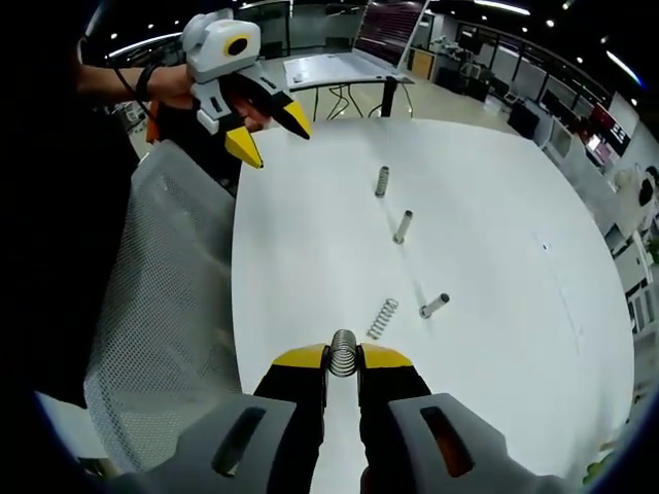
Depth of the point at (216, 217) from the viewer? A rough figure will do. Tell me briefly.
Around 32 centimetres.
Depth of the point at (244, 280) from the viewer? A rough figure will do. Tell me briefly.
Around 27 centimetres.
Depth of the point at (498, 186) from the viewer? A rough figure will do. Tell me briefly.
Around 39 centimetres.
